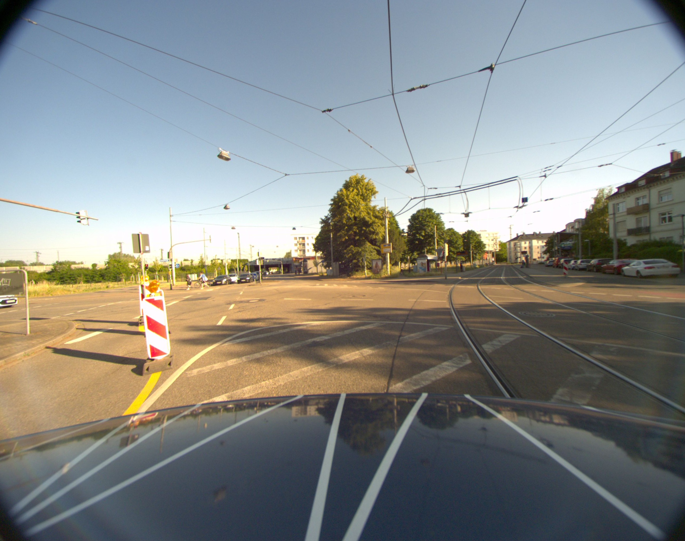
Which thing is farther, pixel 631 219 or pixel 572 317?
pixel 631 219

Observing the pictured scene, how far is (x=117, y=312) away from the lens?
1178 centimetres

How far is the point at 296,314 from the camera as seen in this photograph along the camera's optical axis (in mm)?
8856

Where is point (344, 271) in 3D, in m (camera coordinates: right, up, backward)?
(0.10, 0.25, -38.08)

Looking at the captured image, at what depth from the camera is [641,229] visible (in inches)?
1587

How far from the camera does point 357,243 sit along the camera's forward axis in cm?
3828

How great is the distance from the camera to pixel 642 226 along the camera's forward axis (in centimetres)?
4067

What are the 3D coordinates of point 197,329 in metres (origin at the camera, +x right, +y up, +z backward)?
(-4.46, -1.72, -7.31)

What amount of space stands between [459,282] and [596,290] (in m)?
8.60

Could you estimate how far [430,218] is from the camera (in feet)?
160

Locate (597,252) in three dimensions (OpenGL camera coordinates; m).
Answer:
(40.71, 3.36, -38.54)

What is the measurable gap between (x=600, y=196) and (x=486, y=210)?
2205 inches

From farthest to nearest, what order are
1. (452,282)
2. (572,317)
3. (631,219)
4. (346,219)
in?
1. (631,219)
2. (346,219)
3. (452,282)
4. (572,317)

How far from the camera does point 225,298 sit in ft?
48.3

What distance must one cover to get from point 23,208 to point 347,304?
53.5 feet

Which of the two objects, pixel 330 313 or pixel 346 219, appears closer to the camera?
pixel 330 313

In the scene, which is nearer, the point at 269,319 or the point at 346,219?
the point at 269,319

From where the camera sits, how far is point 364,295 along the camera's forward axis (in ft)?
43.5

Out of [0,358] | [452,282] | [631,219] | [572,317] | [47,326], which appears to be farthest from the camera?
[631,219]

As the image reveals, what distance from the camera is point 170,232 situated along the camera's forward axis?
32.2 m

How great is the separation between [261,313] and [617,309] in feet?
39.4

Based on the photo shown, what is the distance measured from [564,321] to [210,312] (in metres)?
12.1

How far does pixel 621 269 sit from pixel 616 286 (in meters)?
11.0
